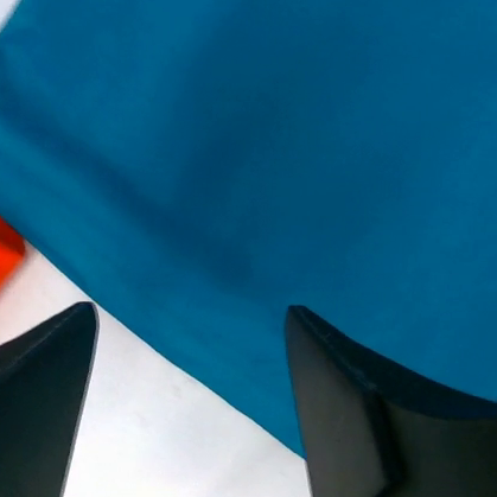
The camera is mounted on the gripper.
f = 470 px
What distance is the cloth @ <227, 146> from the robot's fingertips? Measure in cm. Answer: 8.5 cm
